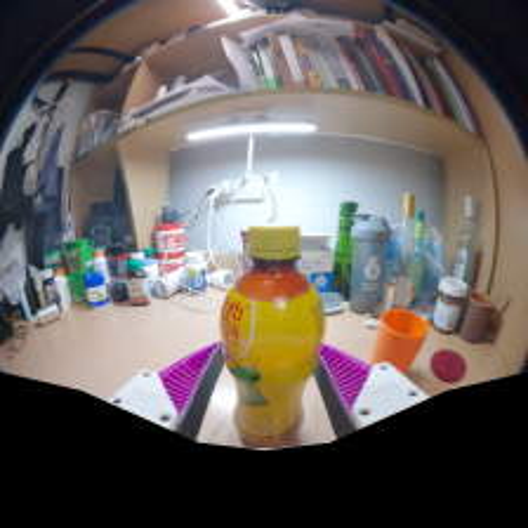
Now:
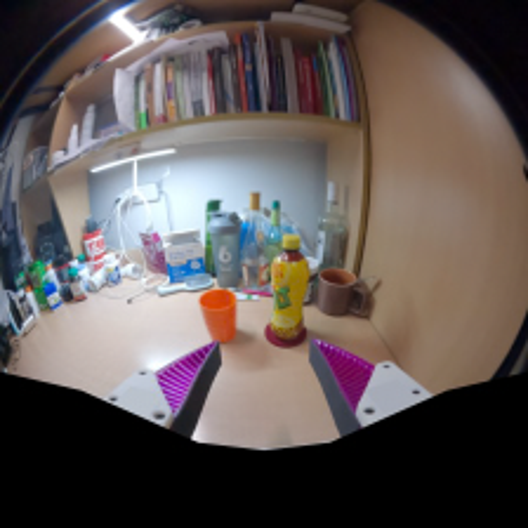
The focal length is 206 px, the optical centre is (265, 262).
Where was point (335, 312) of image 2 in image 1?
[475, 339]
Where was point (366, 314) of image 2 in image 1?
[492, 339]
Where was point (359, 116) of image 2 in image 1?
[480, 133]
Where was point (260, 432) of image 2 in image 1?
out of view
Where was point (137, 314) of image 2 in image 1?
hidden
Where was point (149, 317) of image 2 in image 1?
hidden
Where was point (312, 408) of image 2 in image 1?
out of view
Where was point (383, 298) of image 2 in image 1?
[511, 318]
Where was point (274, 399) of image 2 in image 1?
out of view
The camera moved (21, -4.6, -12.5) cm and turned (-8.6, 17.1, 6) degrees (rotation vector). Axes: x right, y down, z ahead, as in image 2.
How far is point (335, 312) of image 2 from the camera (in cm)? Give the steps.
Match in image 1: (475, 339)
Lens distortion: too large to triangulate
Depth ≈ 48.1 cm
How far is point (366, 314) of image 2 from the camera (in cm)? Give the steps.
Match in image 1: (492, 339)
Lens distortion: too large to triangulate
Depth ≈ 47.5 cm
